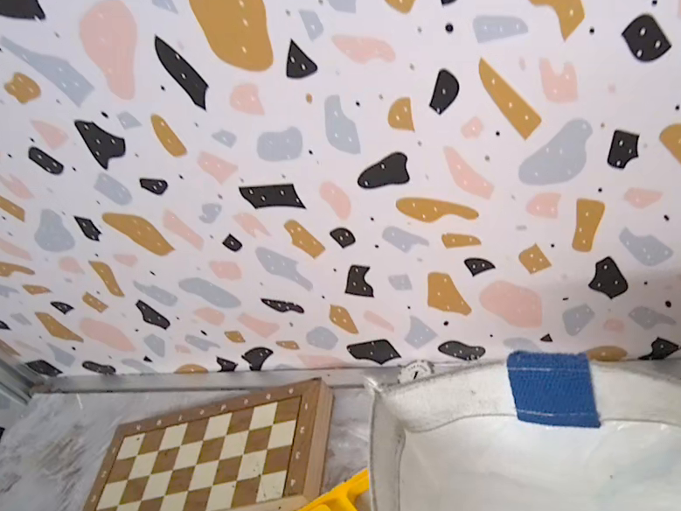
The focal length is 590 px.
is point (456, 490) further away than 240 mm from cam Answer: yes
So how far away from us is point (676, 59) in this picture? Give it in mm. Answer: about 330 mm
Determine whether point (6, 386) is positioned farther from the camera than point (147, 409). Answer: yes
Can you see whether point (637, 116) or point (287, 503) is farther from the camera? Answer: point (287, 503)
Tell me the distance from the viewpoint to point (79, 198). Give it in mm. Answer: about 619 mm
